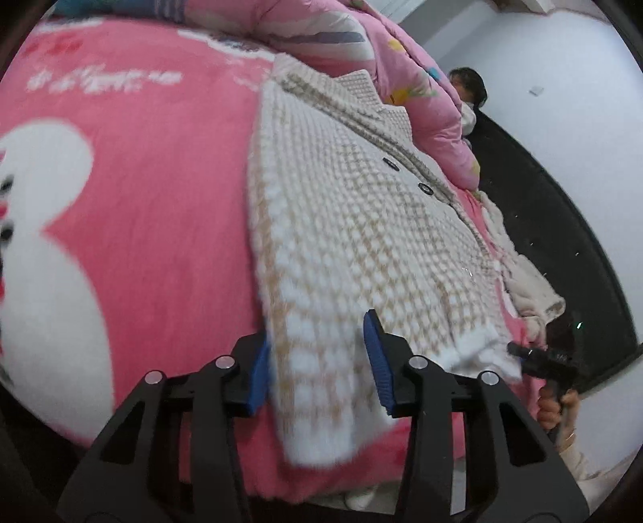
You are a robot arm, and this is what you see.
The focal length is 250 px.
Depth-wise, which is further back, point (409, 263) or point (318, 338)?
Point (409, 263).

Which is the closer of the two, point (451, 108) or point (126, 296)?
Point (126, 296).

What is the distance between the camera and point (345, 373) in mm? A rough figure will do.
Approximately 107 mm.

